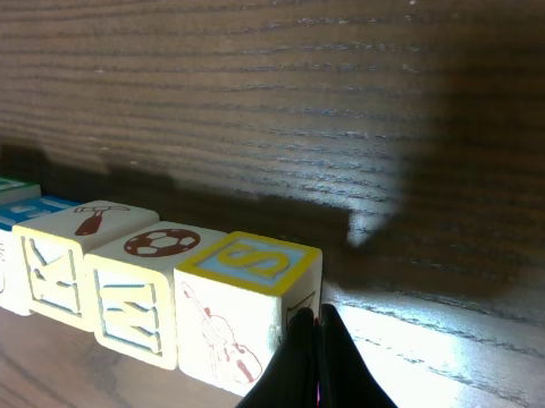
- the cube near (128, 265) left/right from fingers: Left: 45 millimetres
